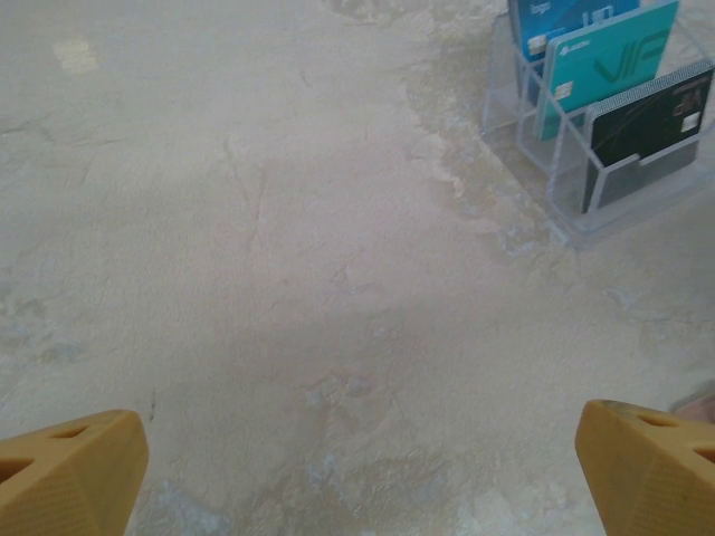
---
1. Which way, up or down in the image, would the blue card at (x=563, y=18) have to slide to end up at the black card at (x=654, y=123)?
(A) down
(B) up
A
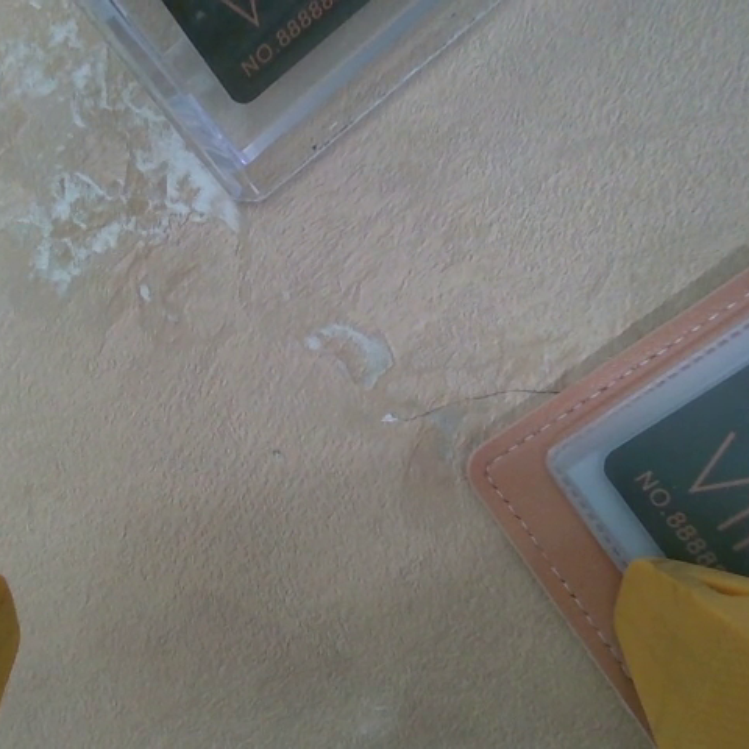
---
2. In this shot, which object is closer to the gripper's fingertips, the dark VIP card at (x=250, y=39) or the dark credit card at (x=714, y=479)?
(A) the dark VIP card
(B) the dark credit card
B
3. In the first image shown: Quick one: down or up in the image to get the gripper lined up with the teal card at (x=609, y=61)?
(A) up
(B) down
A
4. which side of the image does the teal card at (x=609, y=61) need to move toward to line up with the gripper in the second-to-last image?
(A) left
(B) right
A
